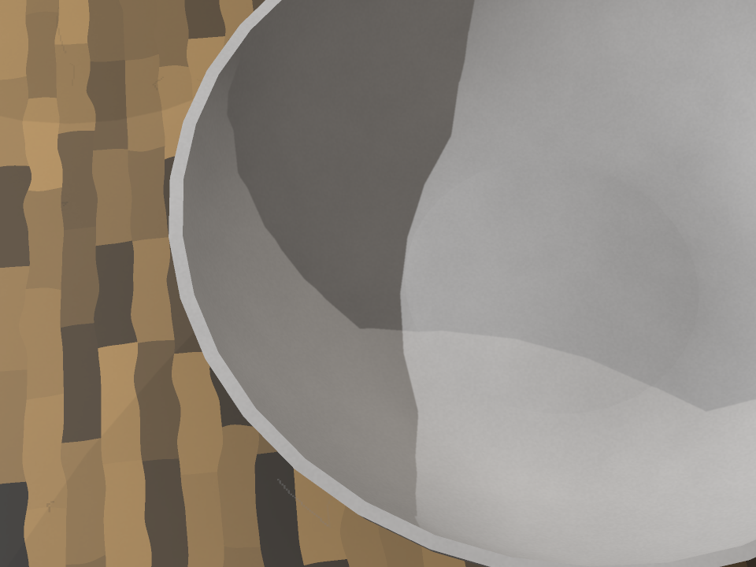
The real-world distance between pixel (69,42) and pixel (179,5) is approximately 3.2cm.
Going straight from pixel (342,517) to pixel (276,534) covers 1.5cm.
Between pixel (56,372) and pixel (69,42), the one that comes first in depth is pixel (56,372).
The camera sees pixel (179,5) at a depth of 39.0cm.
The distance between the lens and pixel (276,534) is 31.4cm.
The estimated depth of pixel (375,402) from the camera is 32.1cm.
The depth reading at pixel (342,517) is 31.6cm.
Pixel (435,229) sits 35.0cm from the camera.
